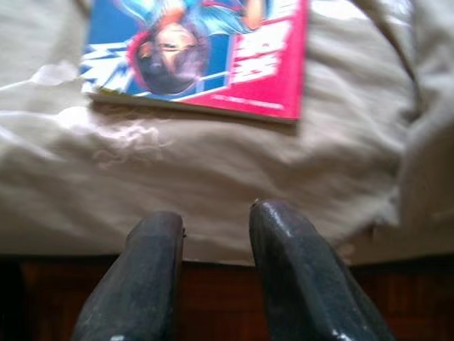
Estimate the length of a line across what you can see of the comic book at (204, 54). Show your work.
True span: about 15.0 cm
Opposite edges: (86, 47), (303, 61)
Span in the image = sqrt((303 - 86)^2 + (61 - 47)^2) = 217 px
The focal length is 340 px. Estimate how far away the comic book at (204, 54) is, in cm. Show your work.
Depth = focal length * true span / span in the image = 340 * 15.0 / 217 = 23.5 cm
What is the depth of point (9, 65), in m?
0.23
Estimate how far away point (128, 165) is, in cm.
23.7
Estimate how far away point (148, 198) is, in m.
0.25
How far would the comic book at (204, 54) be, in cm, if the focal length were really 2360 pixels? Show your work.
Depth = focal length * true span / span in the image = 2360 * 15.0 / 217 = 163.1 cm
